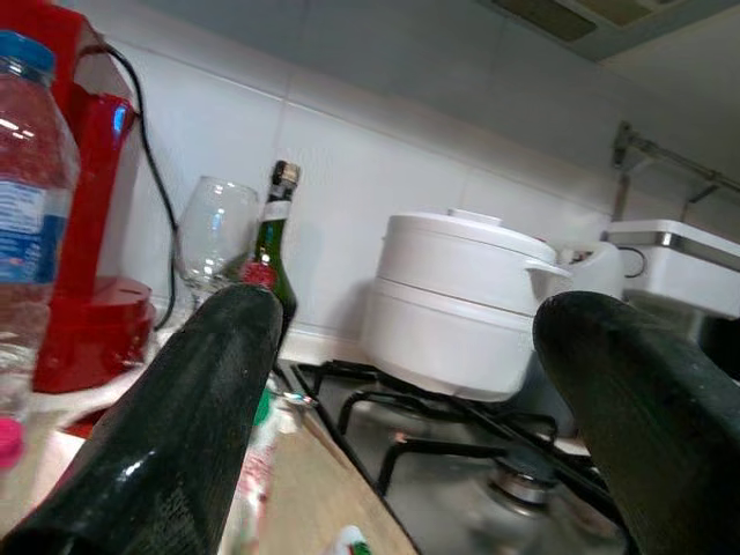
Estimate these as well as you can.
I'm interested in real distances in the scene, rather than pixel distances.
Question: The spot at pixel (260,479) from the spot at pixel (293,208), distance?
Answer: 17.3 inches

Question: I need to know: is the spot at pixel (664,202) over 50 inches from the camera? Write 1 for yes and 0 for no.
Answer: 0

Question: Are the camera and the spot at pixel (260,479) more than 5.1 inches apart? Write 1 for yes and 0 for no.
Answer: 1

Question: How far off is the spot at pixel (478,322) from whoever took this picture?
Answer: 17.4 inches

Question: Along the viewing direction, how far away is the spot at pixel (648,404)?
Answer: 2.6 inches

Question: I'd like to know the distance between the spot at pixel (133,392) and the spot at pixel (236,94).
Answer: 22.4 inches

